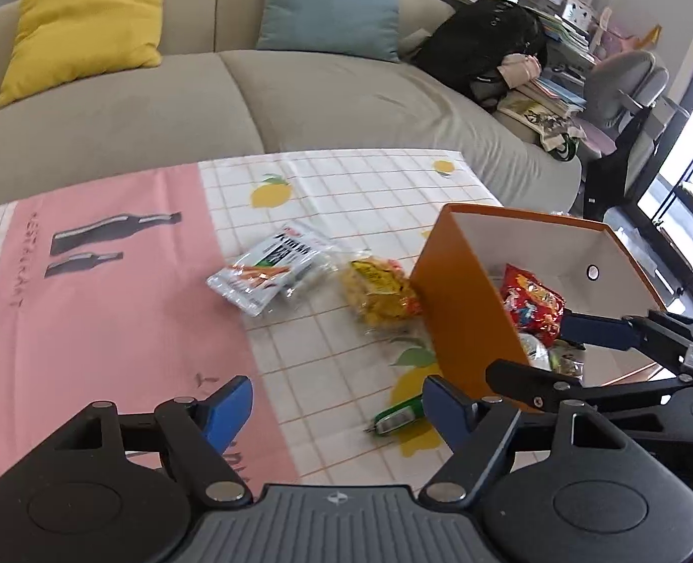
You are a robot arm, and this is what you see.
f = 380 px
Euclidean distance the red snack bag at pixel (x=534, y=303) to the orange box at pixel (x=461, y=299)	10.9 cm.
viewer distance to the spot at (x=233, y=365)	31.9 cm.
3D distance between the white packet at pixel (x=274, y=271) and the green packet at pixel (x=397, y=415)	17.8 cm.
